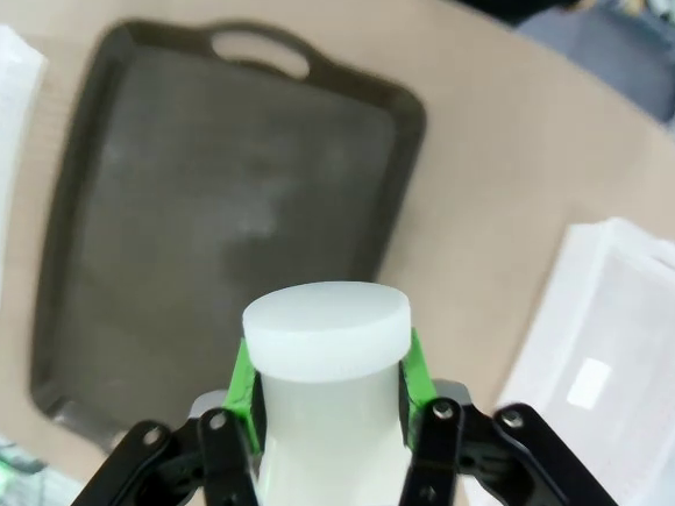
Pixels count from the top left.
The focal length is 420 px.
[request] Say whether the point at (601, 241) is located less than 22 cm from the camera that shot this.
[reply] No
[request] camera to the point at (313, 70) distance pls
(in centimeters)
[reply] 30.9 cm
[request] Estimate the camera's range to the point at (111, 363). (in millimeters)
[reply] 345 mm
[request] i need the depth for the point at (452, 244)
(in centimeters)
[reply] 34.8 cm
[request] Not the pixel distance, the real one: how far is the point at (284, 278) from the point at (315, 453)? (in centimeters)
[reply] 22.6 cm
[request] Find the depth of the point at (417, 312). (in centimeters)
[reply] 35.4 cm
